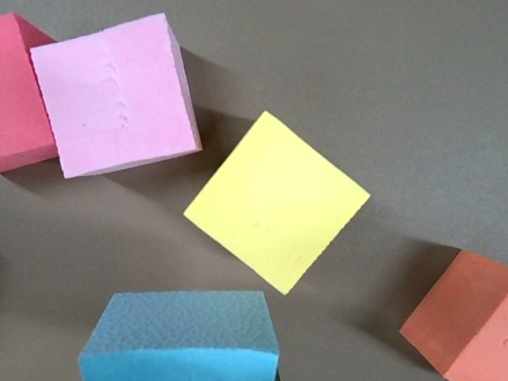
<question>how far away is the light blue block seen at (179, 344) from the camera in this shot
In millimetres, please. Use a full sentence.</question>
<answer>The camera depth at the light blue block seen at (179, 344) is 128 mm.</answer>
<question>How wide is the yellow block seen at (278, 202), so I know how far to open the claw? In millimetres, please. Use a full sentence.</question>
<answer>The real width of the yellow block seen at (278, 202) is roughly 61 mm.</answer>
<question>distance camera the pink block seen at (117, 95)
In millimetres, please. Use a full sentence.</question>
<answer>The z-distance from the camera to the pink block seen at (117, 95) is 200 mm.</answer>
